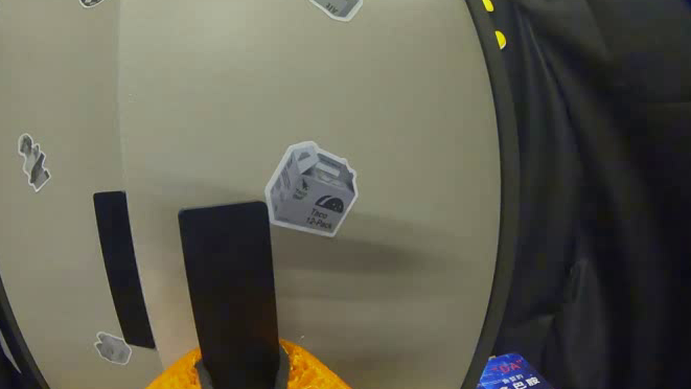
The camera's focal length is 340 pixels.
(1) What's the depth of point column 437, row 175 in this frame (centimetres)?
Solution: It's roughly 15.3 centimetres from the lens.
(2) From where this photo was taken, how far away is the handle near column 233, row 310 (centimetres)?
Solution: It's roughly 11.6 centimetres from the lens.
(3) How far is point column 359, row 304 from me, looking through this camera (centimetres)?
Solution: Around 15.2 centimetres.
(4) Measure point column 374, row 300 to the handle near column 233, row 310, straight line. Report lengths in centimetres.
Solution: Close to 6.9 centimetres.
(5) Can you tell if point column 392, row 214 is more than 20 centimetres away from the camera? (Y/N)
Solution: N
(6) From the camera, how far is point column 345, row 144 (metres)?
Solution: Point column 345, row 144 sits about 0.144 metres away.
